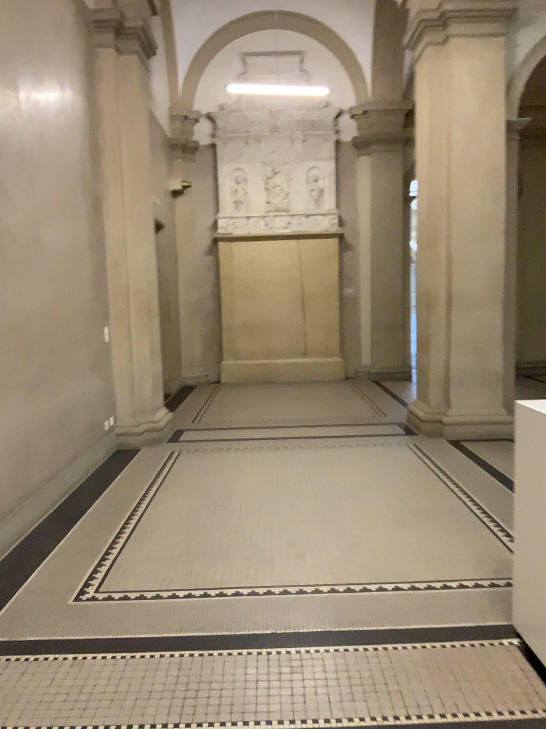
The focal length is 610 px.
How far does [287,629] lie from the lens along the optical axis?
8.73 feet

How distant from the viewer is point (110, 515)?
4.15 m

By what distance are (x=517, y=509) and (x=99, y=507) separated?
292 centimetres

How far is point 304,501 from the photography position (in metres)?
4.33

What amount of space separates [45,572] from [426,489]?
2.64 metres

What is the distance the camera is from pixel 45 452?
4234 millimetres

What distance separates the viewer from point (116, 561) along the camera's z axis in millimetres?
3416

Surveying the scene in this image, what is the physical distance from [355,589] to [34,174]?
11.0ft

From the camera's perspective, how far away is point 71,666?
8.02 feet

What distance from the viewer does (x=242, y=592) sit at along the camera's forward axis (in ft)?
9.88

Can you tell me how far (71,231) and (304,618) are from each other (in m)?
3.57

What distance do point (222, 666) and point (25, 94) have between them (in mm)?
3678

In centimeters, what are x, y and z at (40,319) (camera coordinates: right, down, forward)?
(-163, -30, 425)

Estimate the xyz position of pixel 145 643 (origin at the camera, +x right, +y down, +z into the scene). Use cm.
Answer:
(-55, 119, 258)

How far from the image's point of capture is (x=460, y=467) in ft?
16.3

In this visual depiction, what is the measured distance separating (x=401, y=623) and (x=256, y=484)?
2200 mm

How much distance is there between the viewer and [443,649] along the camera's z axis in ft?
8.14

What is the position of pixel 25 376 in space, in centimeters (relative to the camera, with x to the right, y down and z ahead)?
(-162, 9, 398)
